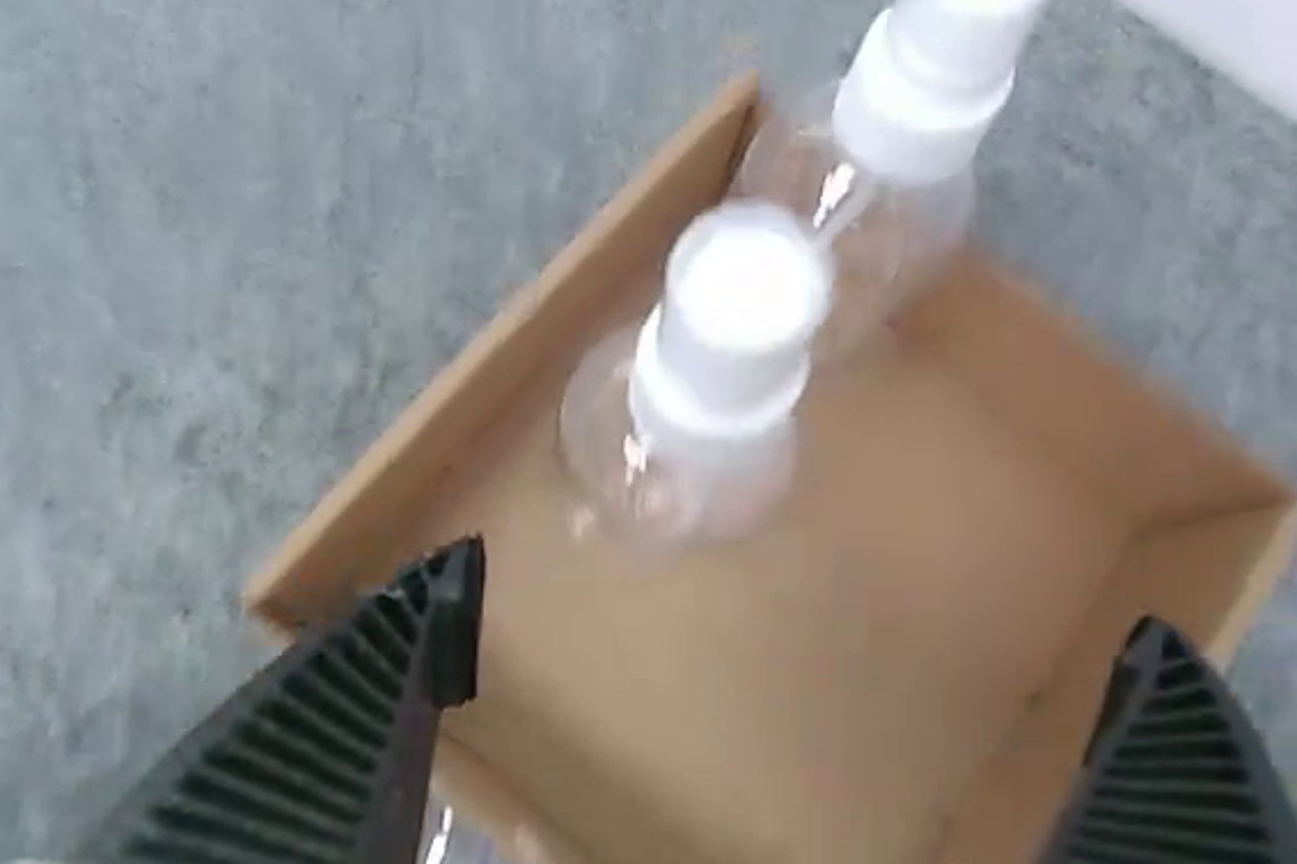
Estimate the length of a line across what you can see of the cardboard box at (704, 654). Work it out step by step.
Real span ≈ 16.3 cm
Opposite edges: (518, 855), (1036, 298)
Span in pixels = sqrt((1036 - 518)^2 + (855 - 298)^2) = 761 px
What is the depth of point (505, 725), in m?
0.24
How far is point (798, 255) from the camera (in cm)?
14.7
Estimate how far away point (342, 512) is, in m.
0.20
